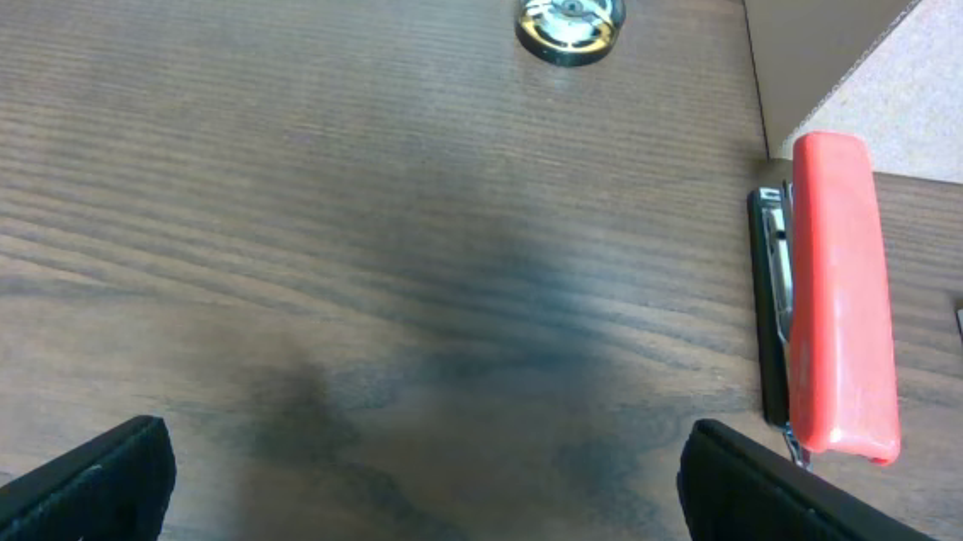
### Would a rule saying the gripper must be to the left of the red stapler, in the camera's view, be satisfied?
yes

### Where should a text box go to avoid covering the red stapler, right or left?
left

